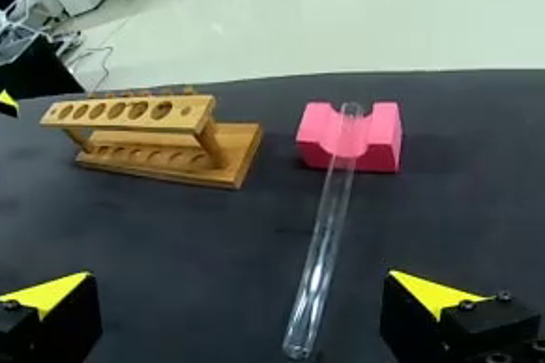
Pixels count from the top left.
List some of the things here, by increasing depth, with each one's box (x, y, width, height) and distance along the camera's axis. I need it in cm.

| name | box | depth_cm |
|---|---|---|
| glass test tube | [283, 103, 78, 256] | 25.4 |
| pink test tube holder | [296, 101, 107, 71] | 28.9 |
| wooden test tube rack | [39, 94, 223, 95] | 41.6 |

